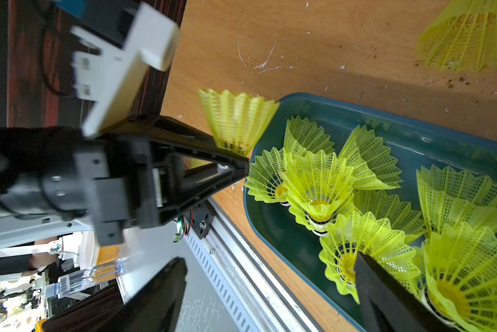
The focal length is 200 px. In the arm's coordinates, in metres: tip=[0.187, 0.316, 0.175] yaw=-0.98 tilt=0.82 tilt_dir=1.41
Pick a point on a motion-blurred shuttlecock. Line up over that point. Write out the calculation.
Motion-blurred shuttlecock: at (365, 154)
Going straight down, the gripper lands at: (334, 223)
Offset right in the image: about 0.018 m
Offset up in the image: about 0.060 m
Image right, in the arm's axes = (cos(yaw), sin(yaw)) = (cos(-0.98), sin(-0.98)) = (0.557, -0.830)
Image up, in the arm's axes = (-sin(yaw), cos(yaw)) = (0.830, 0.557)
Move = offset right * image right + offset up * image up = 0.018 * (0.557, -0.830) + 0.060 * (0.830, 0.557) = (0.060, 0.018) m
Target = tip + move = (0.187, 0.316) + (0.060, 0.018) = (0.247, 0.334) m
Distance to move = sqrt(0.060^2 + 0.018^2) = 0.063 m
Already lined up (within 0.02 m)? 0.063 >= 0.02, so no
